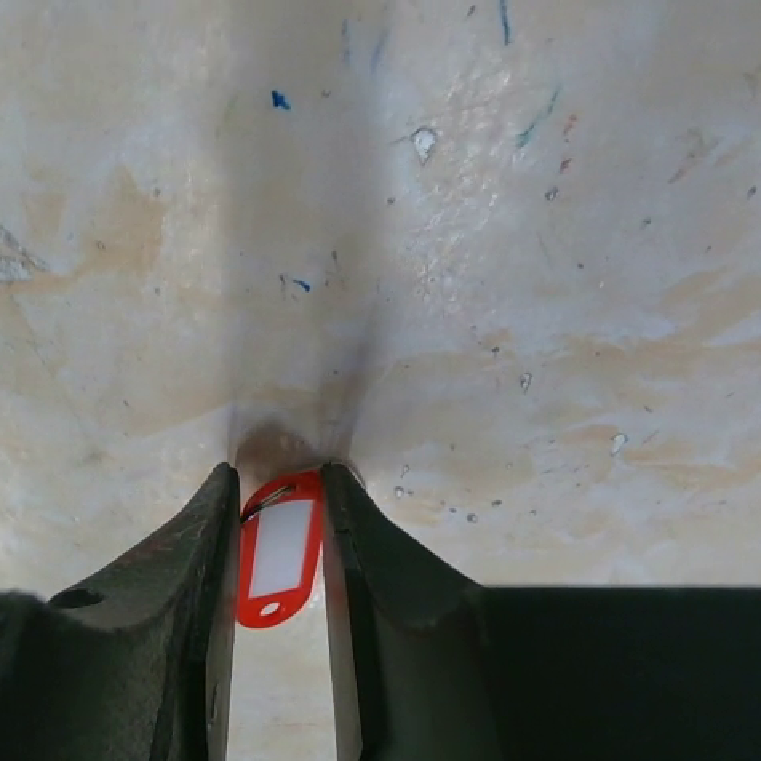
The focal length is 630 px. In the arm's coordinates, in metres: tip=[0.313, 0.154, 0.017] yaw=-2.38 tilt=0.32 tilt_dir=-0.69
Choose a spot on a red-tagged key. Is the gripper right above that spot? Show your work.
Red-tagged key: pixel (280, 539)
Going straight down, the gripper lands at: (288, 465)
Error right in the image ≈ -0.002 m
Error up in the image ≈ -0.016 m
Image right, in the arm's axes = (cos(yaw), sin(yaw)) = (cos(-2.38), sin(-2.38)) = (-0.724, -0.690)
Image up, in the arm's axes = (-sin(yaw), cos(yaw)) = (0.690, -0.724)
Move = error right × image right + error up × image up = -0.002 × (-0.724, -0.690) + (-0.016) × (0.690, -0.724) = (-0.010, 0.013) m
New position = tip + move = (0.313, 0.154) + (-0.010, 0.013) = (0.303, 0.167) m
Distance to move = √((-0.010)² + 0.013²) = 0.016 m
Lined up (within 0.02 m)? 0.016 < 0.02, so yes
